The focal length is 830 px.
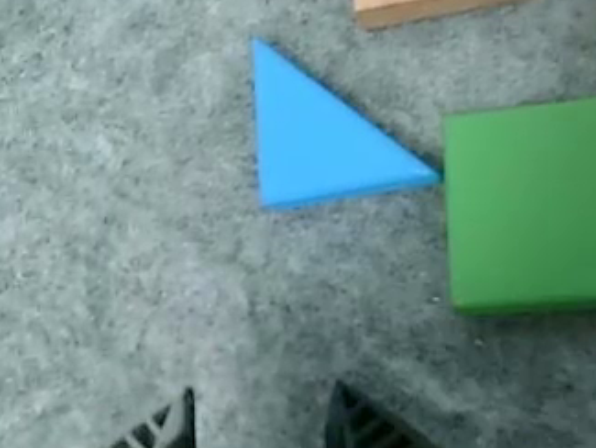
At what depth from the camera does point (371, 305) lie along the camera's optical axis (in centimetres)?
13.7

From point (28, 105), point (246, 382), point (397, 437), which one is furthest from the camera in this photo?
point (28, 105)

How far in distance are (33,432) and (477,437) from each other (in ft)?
0.257

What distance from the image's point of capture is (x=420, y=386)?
0.432 ft

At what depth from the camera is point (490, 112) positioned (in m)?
0.134

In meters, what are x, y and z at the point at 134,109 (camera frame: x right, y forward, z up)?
(-0.031, 0.159, 0.022)

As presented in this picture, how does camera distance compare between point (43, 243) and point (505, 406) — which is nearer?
point (505, 406)

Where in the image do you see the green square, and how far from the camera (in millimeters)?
(558,204), 128 millimeters

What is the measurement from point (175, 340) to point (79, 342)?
1.9 cm

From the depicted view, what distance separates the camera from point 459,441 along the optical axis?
128 mm

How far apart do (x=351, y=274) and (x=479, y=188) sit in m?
0.026

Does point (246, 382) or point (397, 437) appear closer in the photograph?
point (397, 437)

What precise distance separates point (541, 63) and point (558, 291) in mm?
40

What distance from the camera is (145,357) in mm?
145

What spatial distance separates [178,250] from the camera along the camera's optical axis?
5.88 inches

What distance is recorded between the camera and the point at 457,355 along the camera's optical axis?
0.431 feet

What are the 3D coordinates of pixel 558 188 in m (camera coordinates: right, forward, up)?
(0.040, 0.128, 0.005)

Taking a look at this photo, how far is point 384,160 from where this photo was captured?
0.140 meters
